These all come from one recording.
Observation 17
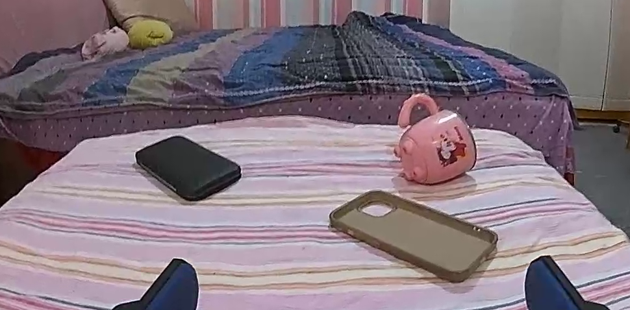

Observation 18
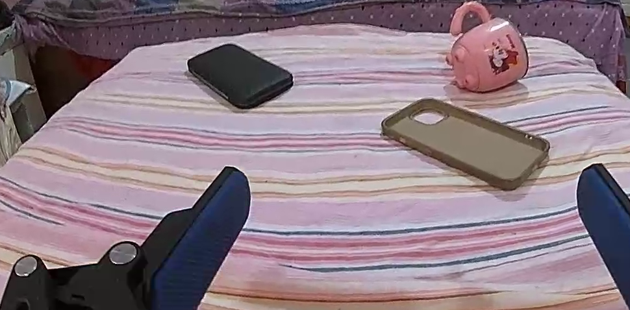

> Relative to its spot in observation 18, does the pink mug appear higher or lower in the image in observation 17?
lower
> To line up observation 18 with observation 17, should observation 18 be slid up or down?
down
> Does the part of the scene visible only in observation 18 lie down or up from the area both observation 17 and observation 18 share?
down
